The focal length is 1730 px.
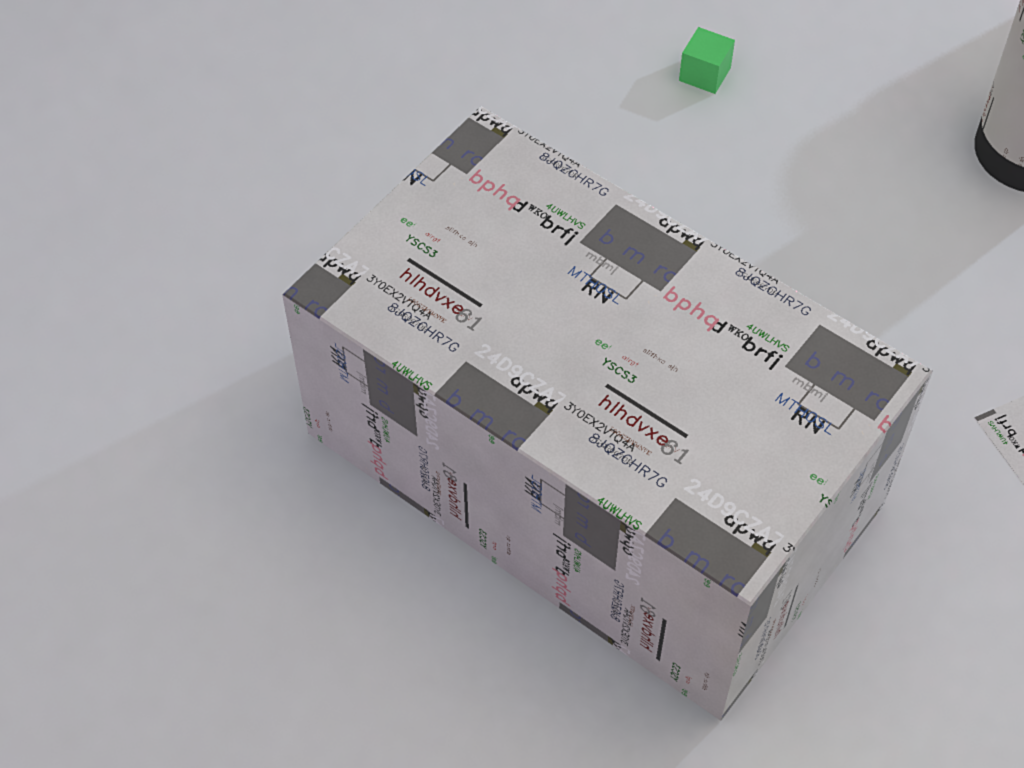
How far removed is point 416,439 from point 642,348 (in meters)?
0.088

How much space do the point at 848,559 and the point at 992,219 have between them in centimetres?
17.9

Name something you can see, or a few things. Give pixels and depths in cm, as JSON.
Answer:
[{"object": "box", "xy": [602, 402], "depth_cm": 57.2}]

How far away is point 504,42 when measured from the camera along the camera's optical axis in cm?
79.0

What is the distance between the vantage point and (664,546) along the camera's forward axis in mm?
543

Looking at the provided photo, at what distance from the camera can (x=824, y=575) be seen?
627mm

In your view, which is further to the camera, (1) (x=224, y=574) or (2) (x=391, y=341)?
(1) (x=224, y=574)

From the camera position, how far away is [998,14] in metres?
0.799

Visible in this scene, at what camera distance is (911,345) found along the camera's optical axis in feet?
2.288

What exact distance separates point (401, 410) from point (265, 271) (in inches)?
5.71

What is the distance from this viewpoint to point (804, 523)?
54.7 centimetres

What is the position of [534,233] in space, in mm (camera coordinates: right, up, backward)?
(8, 53, -611)

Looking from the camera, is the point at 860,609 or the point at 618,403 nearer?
the point at 618,403

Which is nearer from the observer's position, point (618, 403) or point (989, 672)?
point (618, 403)

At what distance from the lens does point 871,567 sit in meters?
0.643

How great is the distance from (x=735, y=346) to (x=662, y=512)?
2.74 inches

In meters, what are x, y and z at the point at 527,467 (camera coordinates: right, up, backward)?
(0.005, -0.027, -0.567)

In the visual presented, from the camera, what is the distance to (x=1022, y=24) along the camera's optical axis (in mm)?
685
